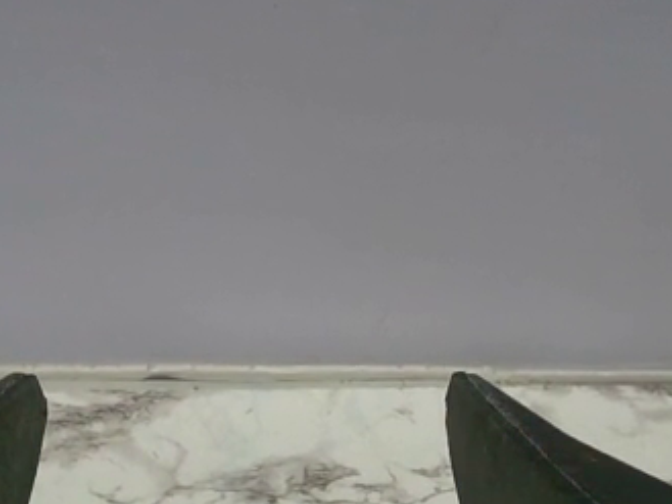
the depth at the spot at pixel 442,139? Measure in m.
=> 0.462 m.
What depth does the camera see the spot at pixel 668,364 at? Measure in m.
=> 0.701 m.
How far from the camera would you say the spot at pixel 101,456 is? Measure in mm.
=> 528 mm.
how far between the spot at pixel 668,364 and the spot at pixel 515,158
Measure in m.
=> 0.322 m.
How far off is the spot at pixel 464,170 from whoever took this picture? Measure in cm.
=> 48.4 cm.
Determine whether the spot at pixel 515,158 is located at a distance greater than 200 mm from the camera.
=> Yes.
